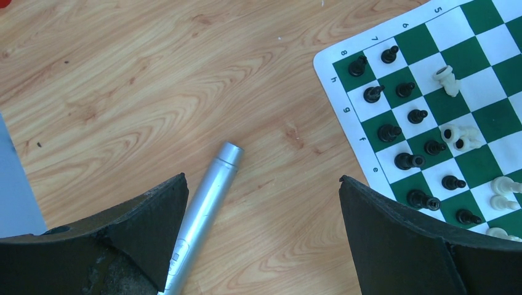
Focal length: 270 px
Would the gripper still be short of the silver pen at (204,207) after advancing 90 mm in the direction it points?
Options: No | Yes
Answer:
No
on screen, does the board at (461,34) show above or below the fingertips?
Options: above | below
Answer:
above
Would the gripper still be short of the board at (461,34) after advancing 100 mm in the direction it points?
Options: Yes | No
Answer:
Yes
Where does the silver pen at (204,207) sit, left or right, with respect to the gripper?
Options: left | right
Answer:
left
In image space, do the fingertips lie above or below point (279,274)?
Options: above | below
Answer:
above
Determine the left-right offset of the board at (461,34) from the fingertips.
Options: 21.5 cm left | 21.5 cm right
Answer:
21.5 cm right
